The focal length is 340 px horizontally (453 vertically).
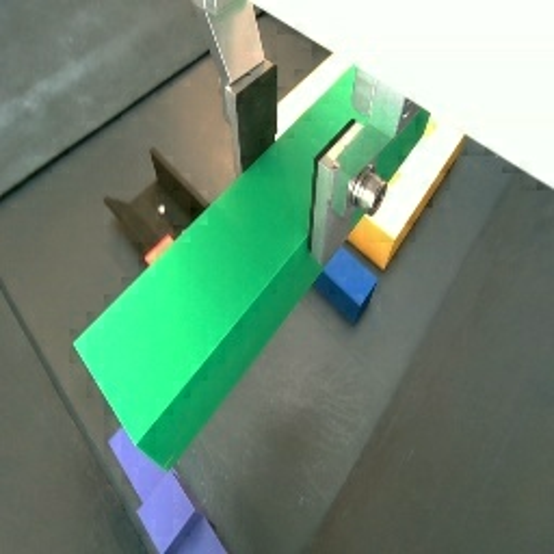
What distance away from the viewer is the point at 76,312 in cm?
41.7

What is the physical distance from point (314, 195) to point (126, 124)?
54.8cm

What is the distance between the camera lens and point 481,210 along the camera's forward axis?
1.605 ft

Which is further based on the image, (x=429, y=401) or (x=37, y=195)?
(x=37, y=195)

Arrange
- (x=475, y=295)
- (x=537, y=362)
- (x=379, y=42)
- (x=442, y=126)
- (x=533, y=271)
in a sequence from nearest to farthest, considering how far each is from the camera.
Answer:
(x=379, y=42) < (x=537, y=362) < (x=533, y=271) < (x=475, y=295) < (x=442, y=126)

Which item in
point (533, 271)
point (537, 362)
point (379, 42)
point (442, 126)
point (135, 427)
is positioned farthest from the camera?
point (442, 126)

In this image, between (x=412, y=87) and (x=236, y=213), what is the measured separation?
0.263 feet

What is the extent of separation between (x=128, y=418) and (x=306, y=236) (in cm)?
7.6

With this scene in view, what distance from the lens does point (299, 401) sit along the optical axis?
14.63 inches

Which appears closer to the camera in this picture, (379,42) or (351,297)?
(379,42)

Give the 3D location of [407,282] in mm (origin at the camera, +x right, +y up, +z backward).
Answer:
(178, -5, -437)

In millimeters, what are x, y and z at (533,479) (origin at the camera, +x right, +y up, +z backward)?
(185, -107, -235)

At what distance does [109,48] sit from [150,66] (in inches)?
2.67

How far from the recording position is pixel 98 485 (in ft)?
1.076

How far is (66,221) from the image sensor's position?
1.567 ft

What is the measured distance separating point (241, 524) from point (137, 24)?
60.5 cm

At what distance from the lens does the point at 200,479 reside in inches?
13.30

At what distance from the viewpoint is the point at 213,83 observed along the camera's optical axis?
0.618 metres

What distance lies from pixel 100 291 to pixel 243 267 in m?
0.372

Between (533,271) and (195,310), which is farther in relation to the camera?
(533,271)

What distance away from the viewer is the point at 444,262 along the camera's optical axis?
1.481 ft

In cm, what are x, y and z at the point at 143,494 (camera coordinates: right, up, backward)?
(-10.3, -13.2, -27.1)

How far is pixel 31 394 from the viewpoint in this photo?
351 millimetres
